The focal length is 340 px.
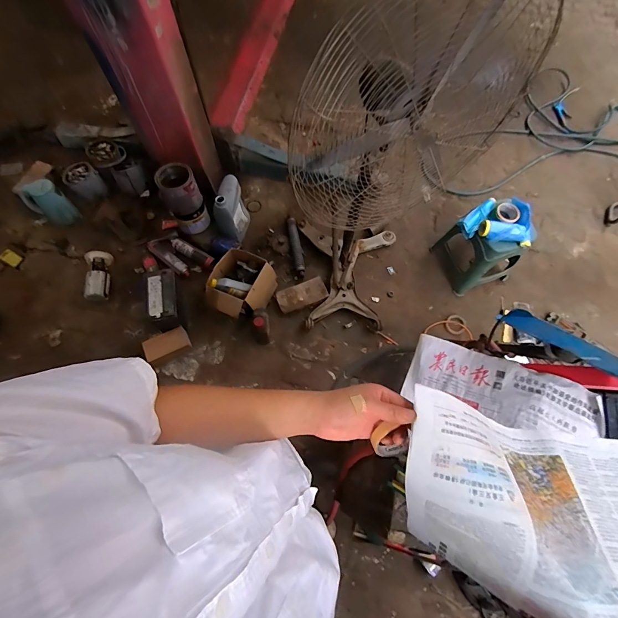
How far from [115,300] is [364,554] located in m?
1.56

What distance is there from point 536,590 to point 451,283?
1464 mm

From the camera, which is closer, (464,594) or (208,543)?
(208,543)

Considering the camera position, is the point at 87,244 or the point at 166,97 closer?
the point at 166,97

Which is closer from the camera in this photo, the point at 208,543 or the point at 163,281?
the point at 208,543

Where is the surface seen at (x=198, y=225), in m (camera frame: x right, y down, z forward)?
(-0.533, -0.405, 1.621)

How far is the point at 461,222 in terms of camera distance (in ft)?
4.60

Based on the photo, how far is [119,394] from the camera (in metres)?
0.33

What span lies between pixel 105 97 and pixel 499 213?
93.50 inches

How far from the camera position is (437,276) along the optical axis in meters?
1.71

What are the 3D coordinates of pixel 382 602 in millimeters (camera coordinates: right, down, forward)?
(267, 1062, 1215)

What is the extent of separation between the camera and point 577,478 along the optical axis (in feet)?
1.45

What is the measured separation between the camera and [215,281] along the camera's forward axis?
1473 millimetres

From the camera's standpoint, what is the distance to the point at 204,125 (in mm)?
1682

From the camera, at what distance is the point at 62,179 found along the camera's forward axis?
1.71 meters

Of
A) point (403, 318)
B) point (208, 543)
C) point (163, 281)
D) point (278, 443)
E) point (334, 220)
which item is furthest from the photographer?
point (403, 318)

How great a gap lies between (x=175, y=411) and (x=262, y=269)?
3.868ft

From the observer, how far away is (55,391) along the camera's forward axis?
10.86 inches

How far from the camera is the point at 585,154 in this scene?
1.97 meters

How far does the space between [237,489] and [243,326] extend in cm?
132.9

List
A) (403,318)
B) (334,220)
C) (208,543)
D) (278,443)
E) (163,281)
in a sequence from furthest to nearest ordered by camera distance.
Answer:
(403,318), (163,281), (334,220), (278,443), (208,543)

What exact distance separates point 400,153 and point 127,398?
945 millimetres

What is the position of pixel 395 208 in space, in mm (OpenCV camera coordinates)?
(309, -361, 1206)
